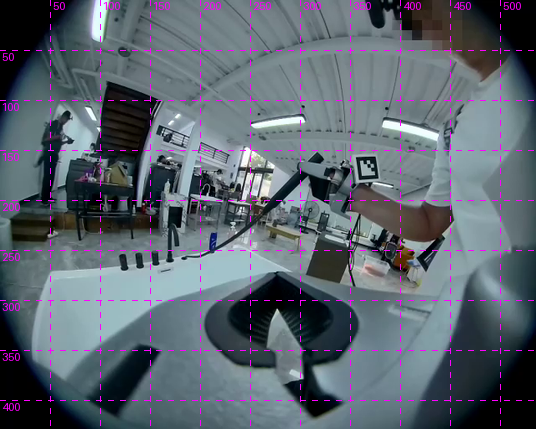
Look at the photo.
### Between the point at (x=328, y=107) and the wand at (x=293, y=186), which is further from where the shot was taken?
the point at (x=328, y=107)

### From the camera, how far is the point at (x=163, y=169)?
approx. 2.19 metres

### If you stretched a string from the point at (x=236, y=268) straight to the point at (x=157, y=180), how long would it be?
approx. 2.74 metres

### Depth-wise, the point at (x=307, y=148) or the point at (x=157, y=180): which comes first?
the point at (x=157, y=180)

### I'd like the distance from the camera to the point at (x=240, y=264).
approx. 0.96 metres

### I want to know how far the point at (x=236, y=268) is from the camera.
approx. 0.90 metres

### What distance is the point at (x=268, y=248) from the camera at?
approx. 2.91 metres

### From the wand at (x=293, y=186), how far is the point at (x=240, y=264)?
approx. 0.86 metres

